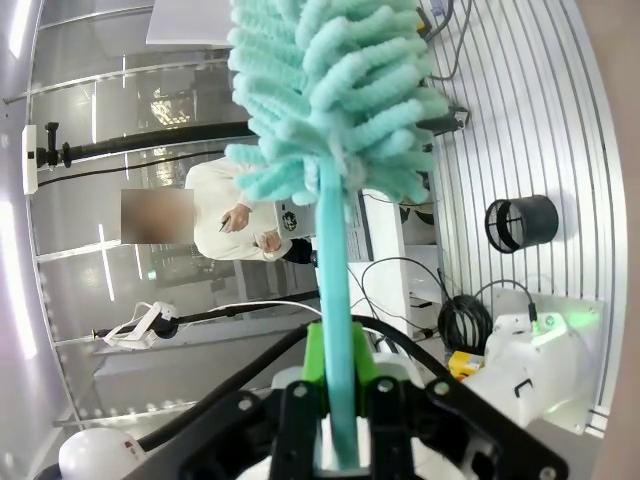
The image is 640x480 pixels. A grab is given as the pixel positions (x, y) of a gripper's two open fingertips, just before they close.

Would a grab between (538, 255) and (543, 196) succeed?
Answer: No

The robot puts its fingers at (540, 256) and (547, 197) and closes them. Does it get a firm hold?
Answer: No

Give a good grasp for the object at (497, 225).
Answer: [[512, 195], [522, 253]]

